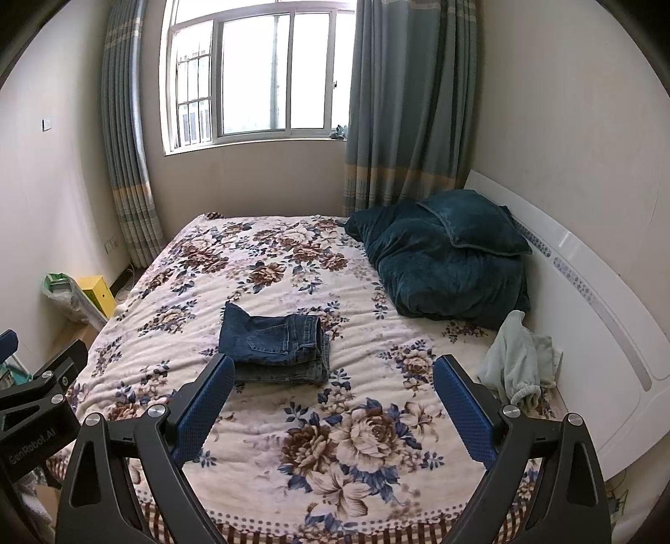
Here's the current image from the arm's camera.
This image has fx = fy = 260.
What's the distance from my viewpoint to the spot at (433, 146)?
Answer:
About 145.7 cm
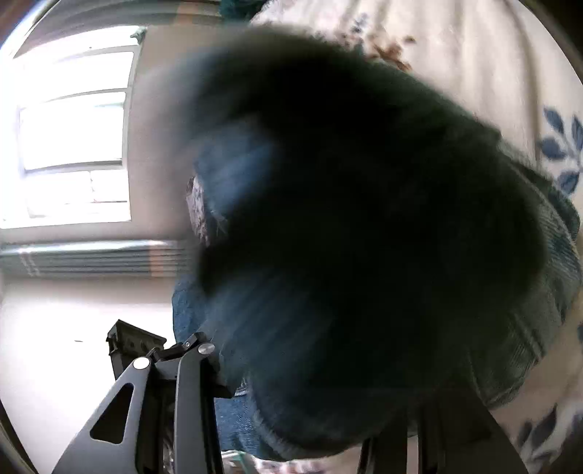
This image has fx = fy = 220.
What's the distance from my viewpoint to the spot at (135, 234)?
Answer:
About 141.5 cm
